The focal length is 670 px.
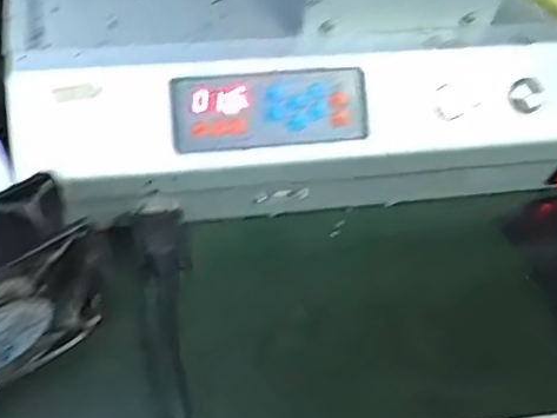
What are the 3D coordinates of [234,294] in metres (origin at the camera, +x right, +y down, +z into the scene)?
(-0.029, 0.055, 0.437)

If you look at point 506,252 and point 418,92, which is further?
point 506,252

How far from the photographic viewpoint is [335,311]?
1.477ft

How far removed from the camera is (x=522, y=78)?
0.416 meters

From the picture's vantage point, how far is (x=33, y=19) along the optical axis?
368mm

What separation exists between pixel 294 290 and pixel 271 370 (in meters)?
0.053

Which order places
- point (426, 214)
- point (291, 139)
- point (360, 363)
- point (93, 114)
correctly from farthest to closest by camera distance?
point (426, 214)
point (360, 363)
point (291, 139)
point (93, 114)

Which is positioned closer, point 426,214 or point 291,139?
point 291,139

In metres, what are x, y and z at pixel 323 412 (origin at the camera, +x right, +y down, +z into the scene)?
(0.024, 0.120, 0.415)

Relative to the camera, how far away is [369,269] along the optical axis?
0.463 m

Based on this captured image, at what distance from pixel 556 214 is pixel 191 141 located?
0.881ft

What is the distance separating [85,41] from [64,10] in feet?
0.096

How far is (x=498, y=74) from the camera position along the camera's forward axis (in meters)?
0.409

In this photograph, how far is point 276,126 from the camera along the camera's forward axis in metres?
0.387

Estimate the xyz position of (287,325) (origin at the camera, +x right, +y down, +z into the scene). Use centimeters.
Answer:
(0.4, 7.4, 44.0)

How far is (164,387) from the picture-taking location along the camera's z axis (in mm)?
384

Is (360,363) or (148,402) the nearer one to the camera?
(148,402)

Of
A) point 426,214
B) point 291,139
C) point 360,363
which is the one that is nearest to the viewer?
point 291,139

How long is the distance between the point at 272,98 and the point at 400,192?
14.0 cm

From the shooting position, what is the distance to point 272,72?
0.374 m

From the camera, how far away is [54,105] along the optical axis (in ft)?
1.152

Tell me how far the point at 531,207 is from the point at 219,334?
9.17 inches

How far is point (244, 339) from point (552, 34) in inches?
10.43
